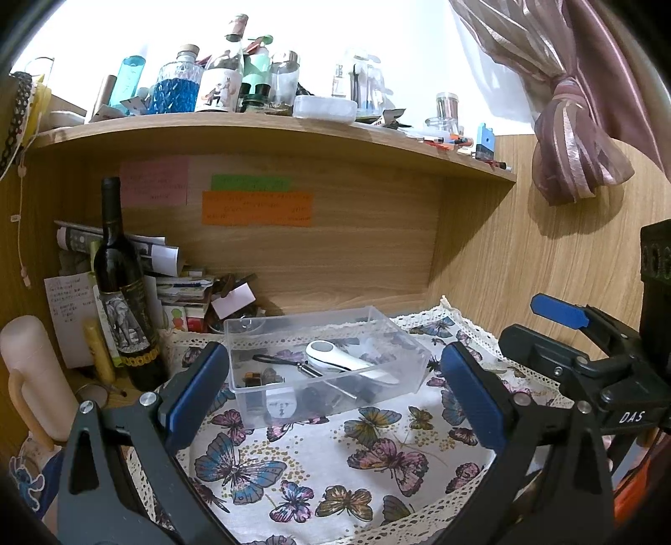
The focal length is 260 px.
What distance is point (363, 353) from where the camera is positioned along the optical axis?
0.441 meters

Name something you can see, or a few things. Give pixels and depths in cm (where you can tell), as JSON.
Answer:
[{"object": "clear plastic box", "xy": [403, 348]}, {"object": "pink cylinder", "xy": [28, 378]}, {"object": "butterfly cloth", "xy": [319, 452], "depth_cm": 23.4}, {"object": "dark wine bottle", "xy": [122, 294], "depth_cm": 22.9}]

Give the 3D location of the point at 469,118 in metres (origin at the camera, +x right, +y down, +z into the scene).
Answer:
(0.327, -0.371, 0.485)

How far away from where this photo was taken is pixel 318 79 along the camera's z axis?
1.353 feet

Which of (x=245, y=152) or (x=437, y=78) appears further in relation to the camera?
(x=437, y=78)

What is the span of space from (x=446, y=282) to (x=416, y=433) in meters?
0.392

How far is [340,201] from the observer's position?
49.9 centimetres

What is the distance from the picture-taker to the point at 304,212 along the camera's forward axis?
481mm

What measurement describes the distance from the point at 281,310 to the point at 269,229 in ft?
0.554

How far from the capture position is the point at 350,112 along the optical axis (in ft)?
0.733

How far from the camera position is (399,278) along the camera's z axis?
23.93 inches

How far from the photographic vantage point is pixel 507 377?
0.343 metres

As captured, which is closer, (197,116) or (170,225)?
(197,116)

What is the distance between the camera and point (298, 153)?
15.86 inches

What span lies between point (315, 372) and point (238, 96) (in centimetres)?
38.6

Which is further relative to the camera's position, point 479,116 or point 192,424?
point 479,116

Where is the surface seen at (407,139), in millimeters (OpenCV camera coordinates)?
(88, -160, 277)

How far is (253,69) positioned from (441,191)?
493mm
